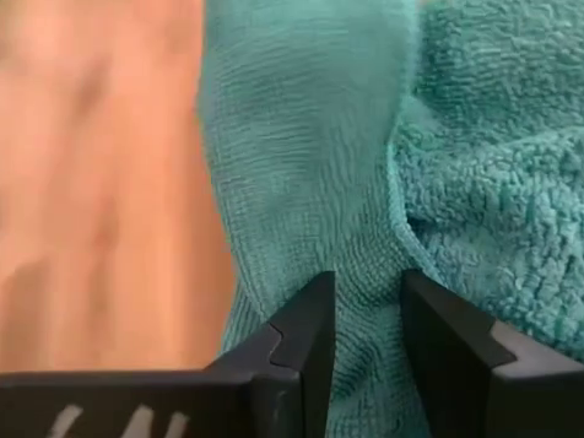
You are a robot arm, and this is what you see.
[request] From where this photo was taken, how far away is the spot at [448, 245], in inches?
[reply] 4.0 inches from the camera.
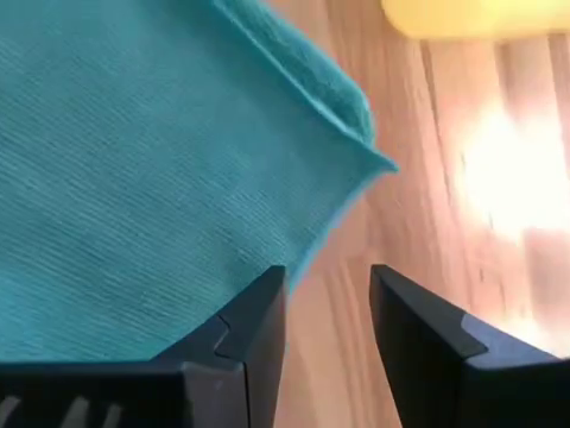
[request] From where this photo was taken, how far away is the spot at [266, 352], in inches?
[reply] 2.8 inches from the camera.
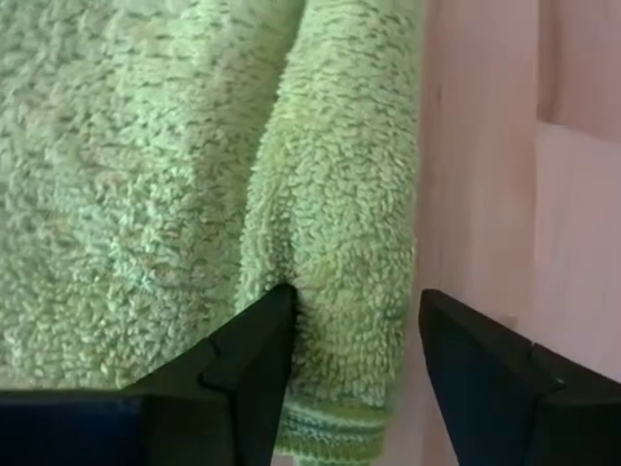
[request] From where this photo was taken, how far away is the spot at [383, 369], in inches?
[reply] 3.9 inches from the camera.
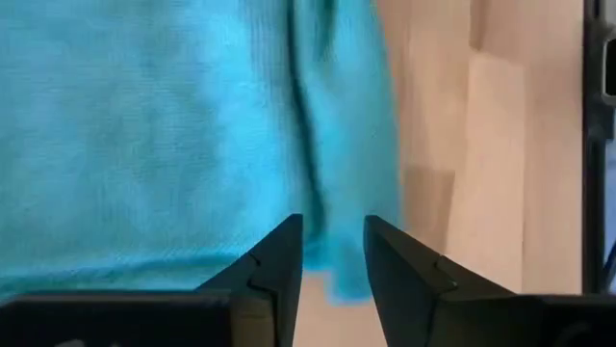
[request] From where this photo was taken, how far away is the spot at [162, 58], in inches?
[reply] 4.6 inches from the camera.
